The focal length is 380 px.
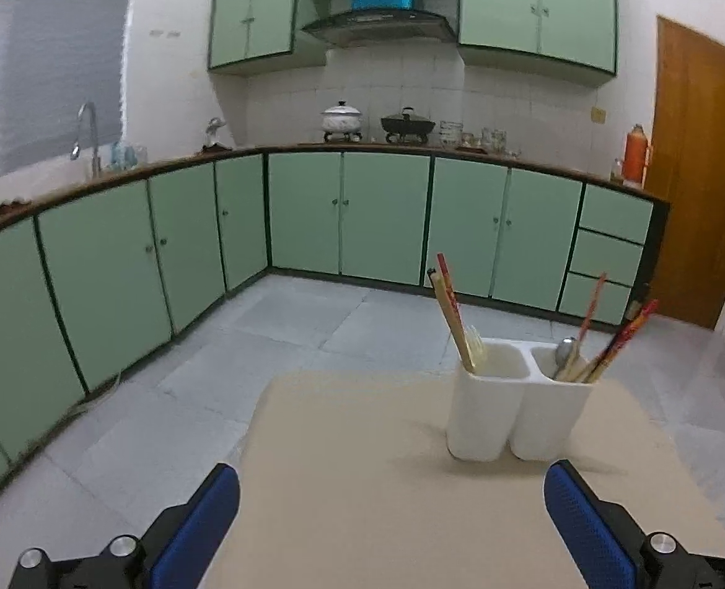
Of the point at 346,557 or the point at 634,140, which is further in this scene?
the point at 634,140

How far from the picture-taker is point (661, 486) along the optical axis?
1.040ft

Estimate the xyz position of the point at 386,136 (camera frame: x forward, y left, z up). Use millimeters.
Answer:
(2046, -125, 912)

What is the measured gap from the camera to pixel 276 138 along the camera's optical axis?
2.538 meters

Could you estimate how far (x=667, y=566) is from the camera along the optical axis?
4.6 centimetres

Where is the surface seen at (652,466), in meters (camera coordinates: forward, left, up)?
(0.350, -0.378, -0.210)

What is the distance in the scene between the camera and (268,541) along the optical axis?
29.0cm

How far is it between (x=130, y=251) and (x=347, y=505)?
1.334 meters

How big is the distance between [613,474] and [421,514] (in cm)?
25.0

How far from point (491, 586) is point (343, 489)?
0.586ft

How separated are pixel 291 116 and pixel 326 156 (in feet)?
2.625

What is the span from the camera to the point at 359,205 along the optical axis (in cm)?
197.4

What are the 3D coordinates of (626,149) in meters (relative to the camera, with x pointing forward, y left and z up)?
(1.537, -1.341, 0.830)

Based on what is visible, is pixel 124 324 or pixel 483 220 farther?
pixel 483 220

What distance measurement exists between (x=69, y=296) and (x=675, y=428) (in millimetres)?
2307

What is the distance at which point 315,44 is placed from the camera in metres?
2.016

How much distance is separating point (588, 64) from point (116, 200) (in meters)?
2.100

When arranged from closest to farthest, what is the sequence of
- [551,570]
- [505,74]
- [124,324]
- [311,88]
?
[551,570] < [124,324] < [505,74] < [311,88]

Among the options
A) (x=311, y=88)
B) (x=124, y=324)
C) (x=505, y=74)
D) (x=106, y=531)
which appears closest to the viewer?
(x=106, y=531)

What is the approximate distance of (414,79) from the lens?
208.6 cm

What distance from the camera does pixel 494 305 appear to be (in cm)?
191.9

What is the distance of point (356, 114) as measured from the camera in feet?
6.687
